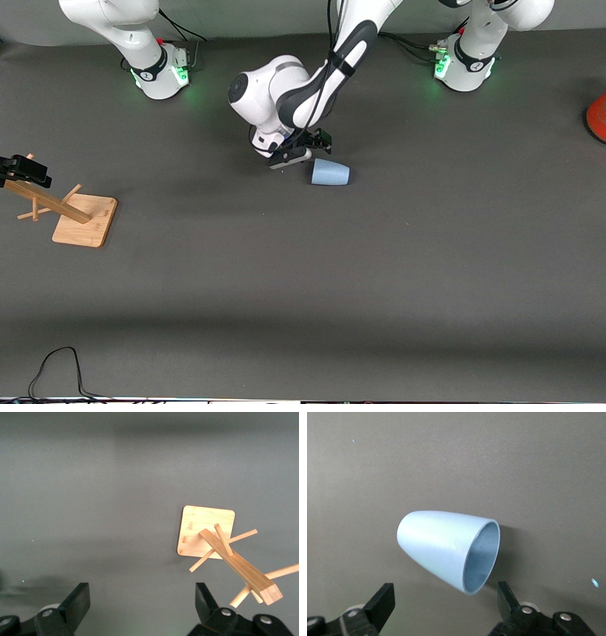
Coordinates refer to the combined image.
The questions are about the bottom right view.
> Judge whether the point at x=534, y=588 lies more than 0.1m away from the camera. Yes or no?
Yes.
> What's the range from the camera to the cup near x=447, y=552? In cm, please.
15.0cm.
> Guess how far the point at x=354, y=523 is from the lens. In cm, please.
34.7cm.
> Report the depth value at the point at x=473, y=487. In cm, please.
22.2cm.
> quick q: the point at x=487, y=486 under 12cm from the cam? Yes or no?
No.
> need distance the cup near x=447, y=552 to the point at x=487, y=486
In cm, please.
10.3cm.
